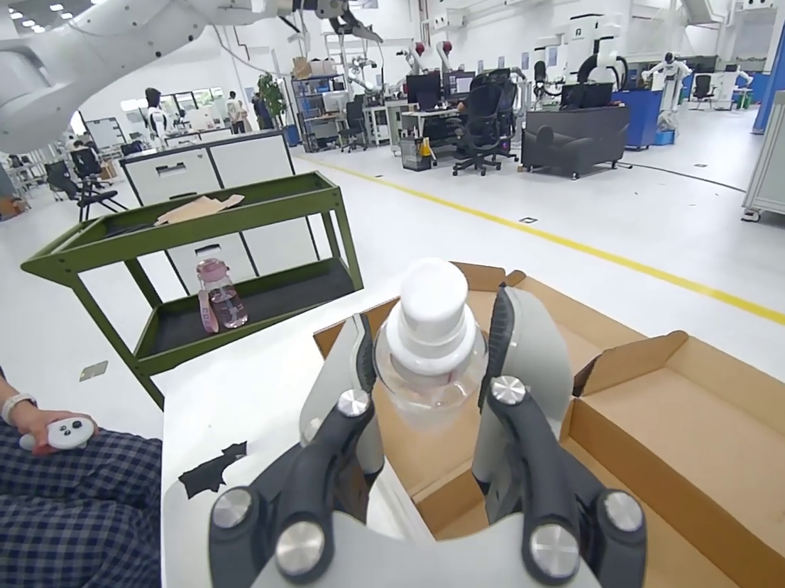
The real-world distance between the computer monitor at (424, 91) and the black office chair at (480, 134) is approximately 1055 mm.
